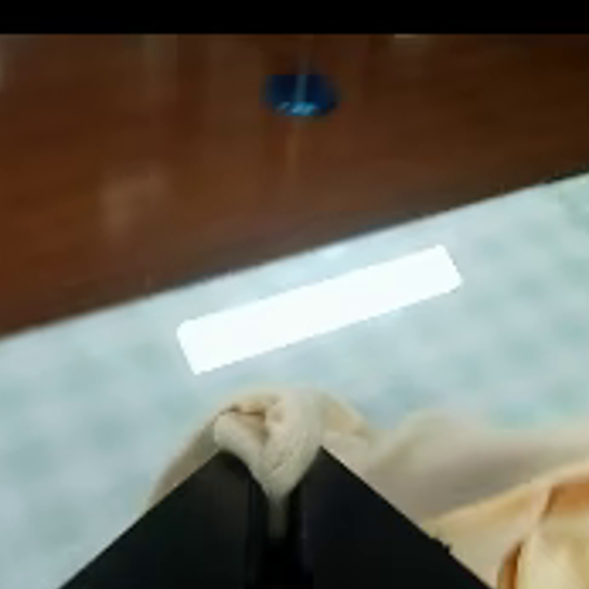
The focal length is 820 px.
[request] Depth of the spot at pixel [359, 154] from the viewer? Answer in inches.
[reply] 84.5
[request] Give me the range from the camera to the spot at pixel [461, 359]. Answer in inches.
[reply] 35.3
[request] I'd like the distance from the camera to the spot at pixel [481, 553]. Answer in inches.
[reply] 28.6
[request] Along the viewing direction, how far away is the spot at pixel [195, 420]? Answer in inches.
[reply] 31.5
[request] What is the direct line distance between the spot at pixel [461, 359] and the spot at pixel [410, 233]? Answer in inches.
[reply] 8.0
[request] Do you think the spot at pixel [348, 430] or the spot at pixel [369, 97] is closer to the camera?
[reply] spot at pixel [348, 430]
